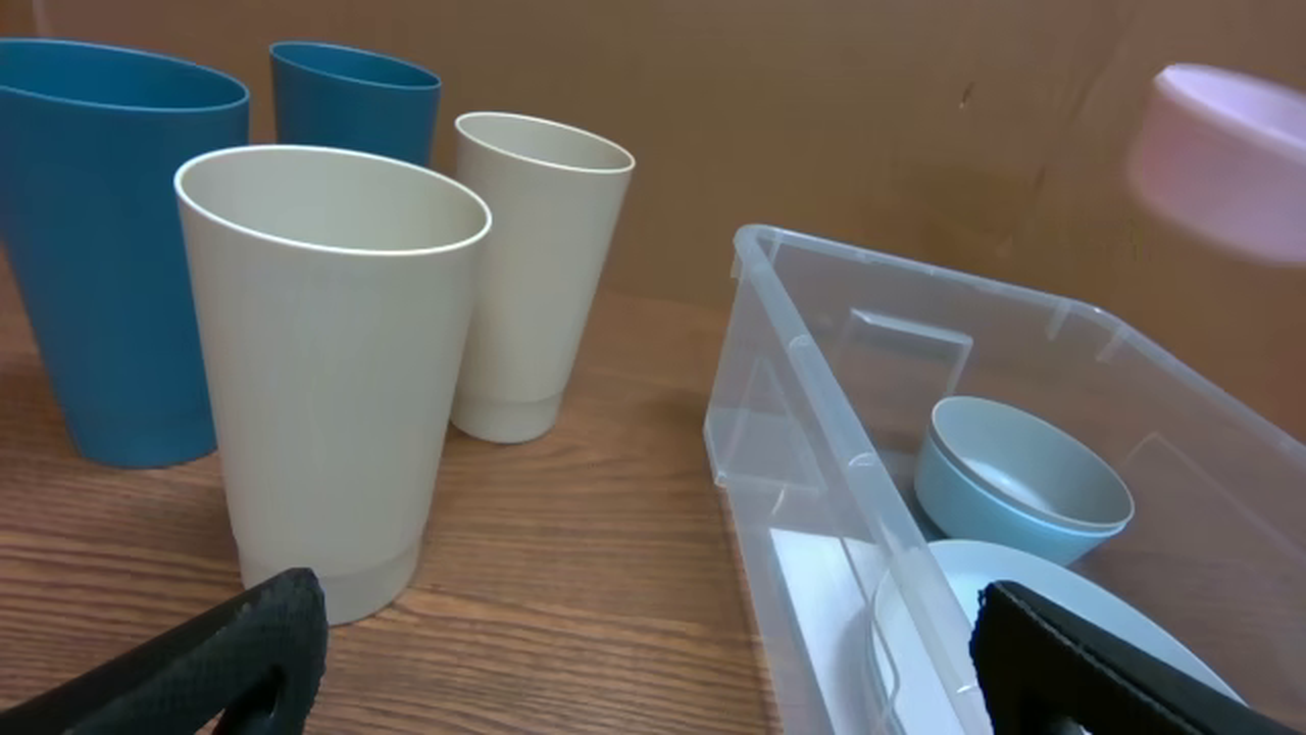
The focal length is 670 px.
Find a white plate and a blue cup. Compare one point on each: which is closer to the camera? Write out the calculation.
White plate: pixel (976, 562), depth ≈ 33.5 cm
Blue cup: pixel (115, 113), depth ≈ 22.1 cm
Compare the depths: 22.1 < 33.5
Closer to the camera: blue cup
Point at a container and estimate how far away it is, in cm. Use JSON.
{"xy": [872, 333], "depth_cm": 43.8}
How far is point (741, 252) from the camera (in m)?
0.35
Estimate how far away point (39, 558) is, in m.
0.25
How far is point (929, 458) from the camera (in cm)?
39.8
